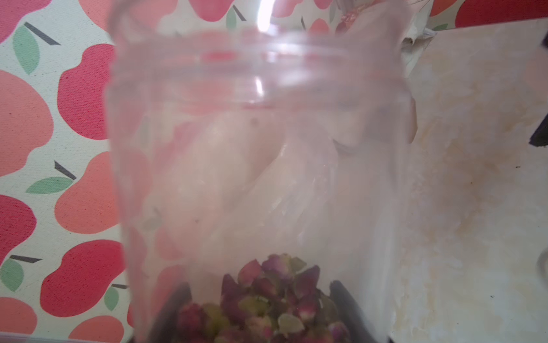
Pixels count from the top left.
Q: So how far away from us is the surface at 447,35 in this picture? I need it in inches.
A: approx. 22 inches
Q: Camera distance of the surface at 467,121? I need it in inches.
A: approx. 17 inches
Q: Give me the range from the camera to the surface at 35,70. I need it in inches.
A: approx. 14 inches
